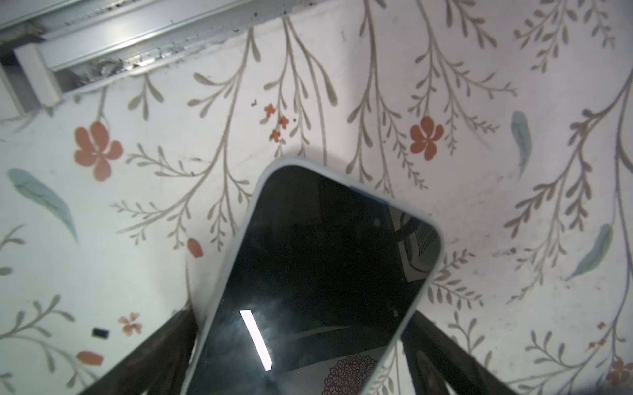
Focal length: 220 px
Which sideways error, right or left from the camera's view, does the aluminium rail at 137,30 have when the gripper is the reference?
left
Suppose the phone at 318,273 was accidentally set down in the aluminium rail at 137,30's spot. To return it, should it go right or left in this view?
right
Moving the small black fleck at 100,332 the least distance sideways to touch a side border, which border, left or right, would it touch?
left
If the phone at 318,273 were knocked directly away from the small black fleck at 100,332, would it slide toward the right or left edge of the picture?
right
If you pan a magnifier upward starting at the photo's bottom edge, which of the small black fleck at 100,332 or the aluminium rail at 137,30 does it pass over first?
the small black fleck
